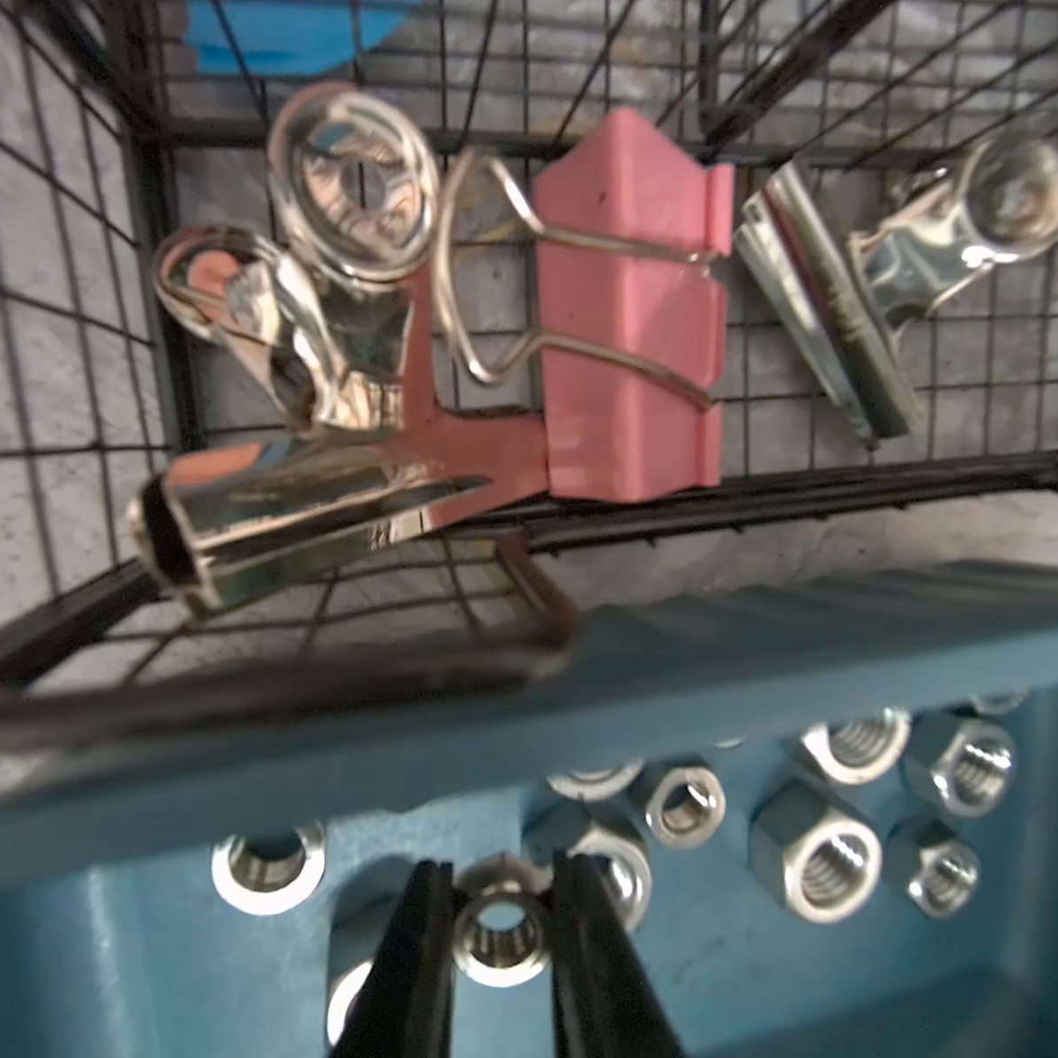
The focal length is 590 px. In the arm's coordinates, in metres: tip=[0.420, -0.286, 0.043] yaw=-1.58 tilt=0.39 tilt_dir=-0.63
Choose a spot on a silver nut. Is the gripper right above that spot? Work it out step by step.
Silver nut: at (578, 831)
Spot straight below the gripper: (501, 876)
Offset right in the picture ≈ 0.019 m
Offset up in the picture ≈ -0.006 m, after correcting for the viewing angle (in raw pixels, the point is above the landing spot)
Picture right, in the arm's axes = (cos(yaw), sin(yaw)) = (cos(-1.58), sin(-1.58)) = (-0.009, -1.000)
Picture up, in the arm's axes = (-sin(yaw), cos(yaw)) = (1.000, -0.009)
Move = offset right · picture right + offset up · picture up = 0.019 · (-0.009, -1.000) + (-0.006) · (1.000, -0.009) = (-0.006, -0.019) m
Target = tip + move = (0.420, -0.286) + (-0.006, -0.019) = (0.414, -0.305) m
Length of the move = √((-0.006)² + (-0.019)²) = 0.01992 m
Lined up (within 0.02 m)? 0.01992 < 0.02, so yes
